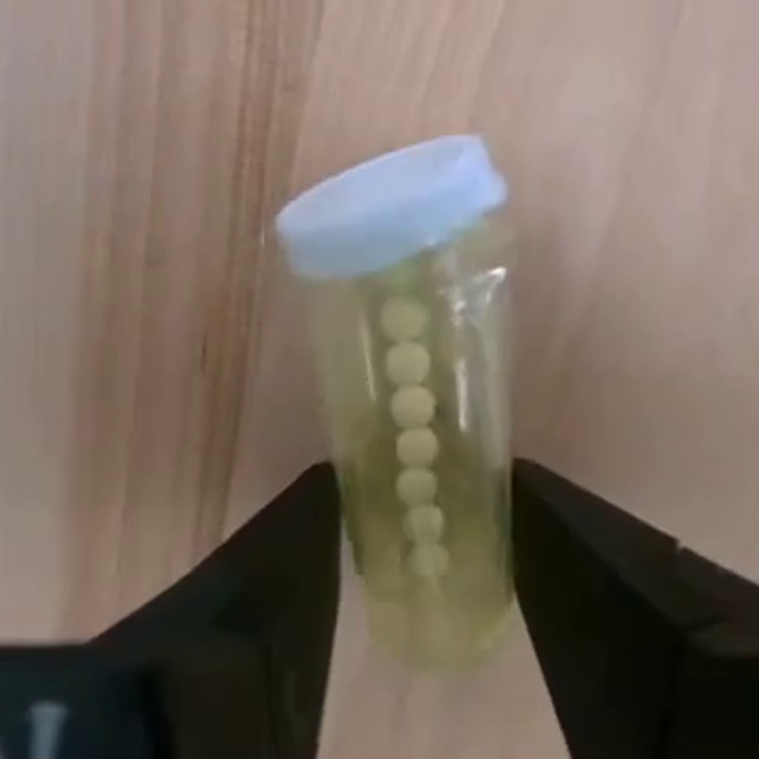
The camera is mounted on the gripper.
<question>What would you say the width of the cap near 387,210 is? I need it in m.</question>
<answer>0.014 meters.</answer>
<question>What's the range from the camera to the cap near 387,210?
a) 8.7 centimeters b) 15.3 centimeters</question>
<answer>a</answer>
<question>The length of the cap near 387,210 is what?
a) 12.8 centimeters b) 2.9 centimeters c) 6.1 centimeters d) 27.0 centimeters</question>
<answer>b</answer>
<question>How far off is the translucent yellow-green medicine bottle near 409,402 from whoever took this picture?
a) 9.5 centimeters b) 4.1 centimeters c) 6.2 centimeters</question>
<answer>a</answer>
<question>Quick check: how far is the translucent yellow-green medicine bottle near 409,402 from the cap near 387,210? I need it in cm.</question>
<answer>2.6 centimeters.</answer>
